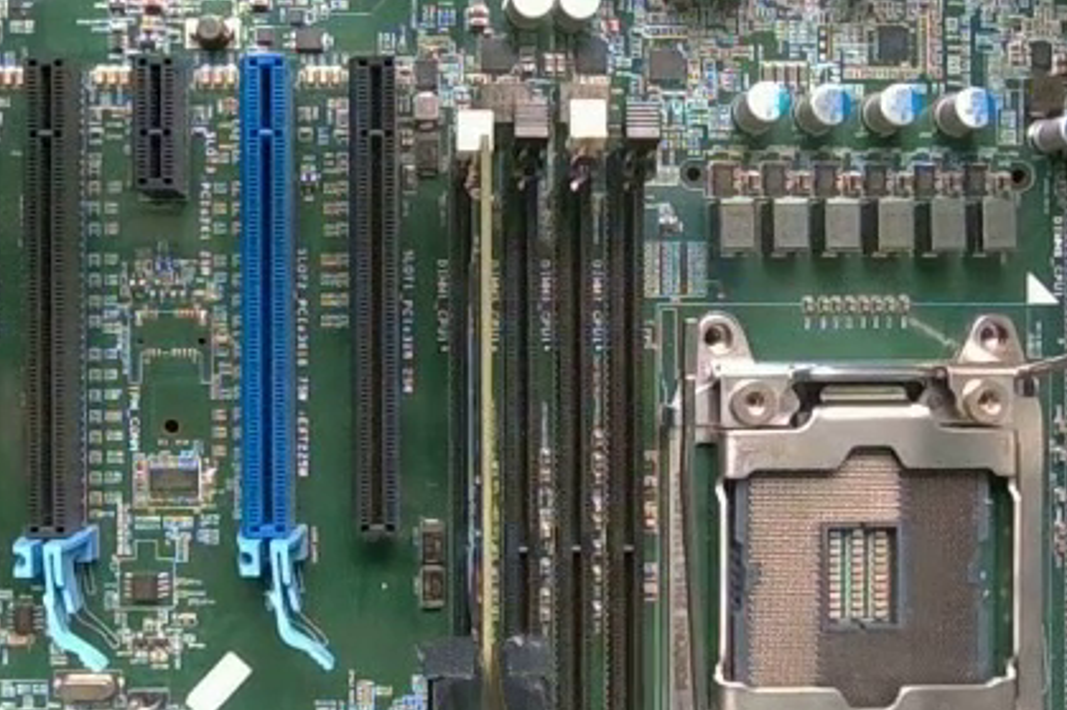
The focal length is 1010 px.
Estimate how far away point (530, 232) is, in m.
0.196
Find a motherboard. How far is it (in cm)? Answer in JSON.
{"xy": [334, 405], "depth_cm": 19.8}
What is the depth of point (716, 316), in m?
0.200
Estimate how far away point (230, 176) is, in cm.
19.7
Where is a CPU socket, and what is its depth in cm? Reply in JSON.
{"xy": [872, 494], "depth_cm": 19.8}
